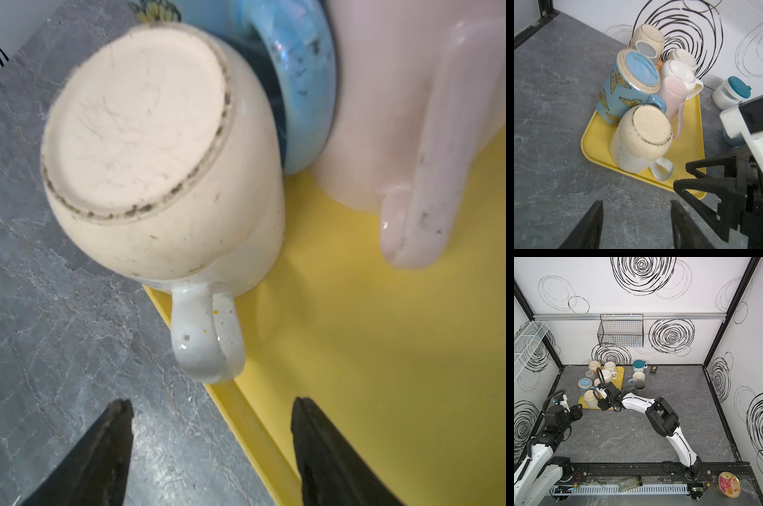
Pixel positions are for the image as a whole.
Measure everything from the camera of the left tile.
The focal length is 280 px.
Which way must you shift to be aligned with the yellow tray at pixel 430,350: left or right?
right
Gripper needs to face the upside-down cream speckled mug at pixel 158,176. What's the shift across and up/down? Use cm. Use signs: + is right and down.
[-1.4, -6.9]
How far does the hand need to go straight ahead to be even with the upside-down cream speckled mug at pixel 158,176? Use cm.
1.9
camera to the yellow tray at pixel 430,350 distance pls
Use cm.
12.8
